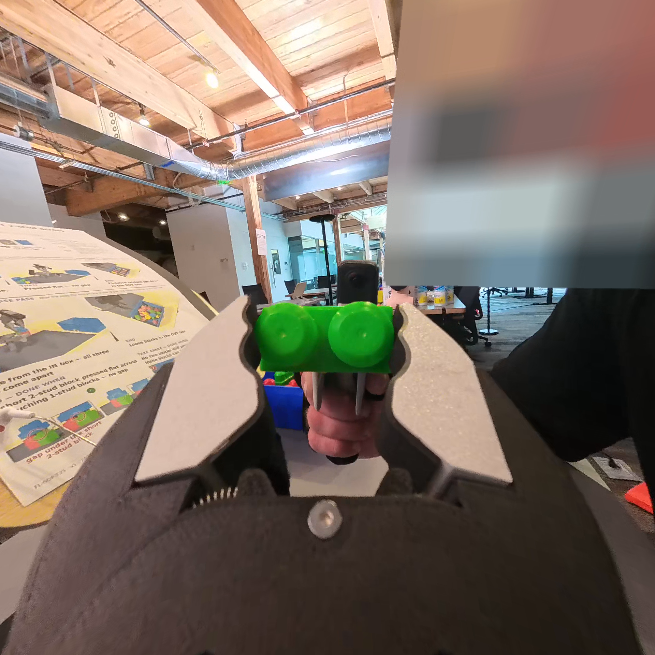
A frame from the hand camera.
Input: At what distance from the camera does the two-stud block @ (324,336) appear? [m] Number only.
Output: 0.123
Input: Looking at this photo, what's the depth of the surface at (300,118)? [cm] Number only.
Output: 366.3
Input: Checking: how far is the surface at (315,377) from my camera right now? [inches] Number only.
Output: 7.9
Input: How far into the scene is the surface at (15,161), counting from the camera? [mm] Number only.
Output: 3262
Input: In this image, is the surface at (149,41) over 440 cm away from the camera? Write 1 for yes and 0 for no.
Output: 0
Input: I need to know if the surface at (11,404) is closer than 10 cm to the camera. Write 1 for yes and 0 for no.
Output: 0
